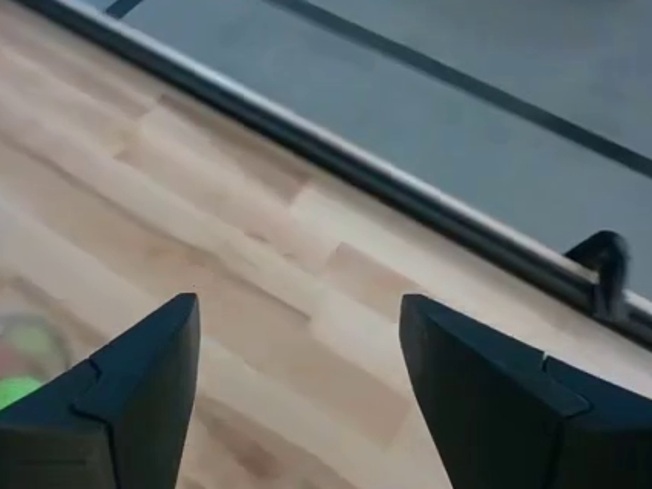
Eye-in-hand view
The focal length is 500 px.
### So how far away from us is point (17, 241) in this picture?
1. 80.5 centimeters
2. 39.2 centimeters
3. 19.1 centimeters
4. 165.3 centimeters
2. 39.2 centimeters

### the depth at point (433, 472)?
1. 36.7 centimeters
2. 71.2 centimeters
1. 36.7 centimeters

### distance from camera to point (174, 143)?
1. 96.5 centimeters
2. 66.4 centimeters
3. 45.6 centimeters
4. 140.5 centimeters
3. 45.6 centimeters

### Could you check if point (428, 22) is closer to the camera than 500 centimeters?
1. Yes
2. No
1. Yes

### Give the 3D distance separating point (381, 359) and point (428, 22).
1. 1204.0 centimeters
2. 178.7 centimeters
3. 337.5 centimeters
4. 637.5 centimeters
2. 178.7 centimeters

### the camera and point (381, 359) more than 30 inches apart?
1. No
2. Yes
1. No

